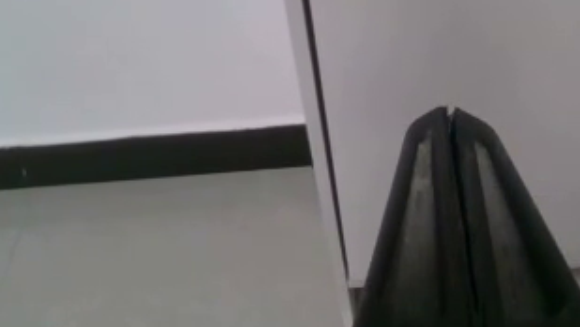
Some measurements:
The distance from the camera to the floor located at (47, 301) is 24.5 inches.
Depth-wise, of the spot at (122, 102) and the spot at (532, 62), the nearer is the spot at (532, 62).
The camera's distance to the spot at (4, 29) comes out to 22.1 inches.
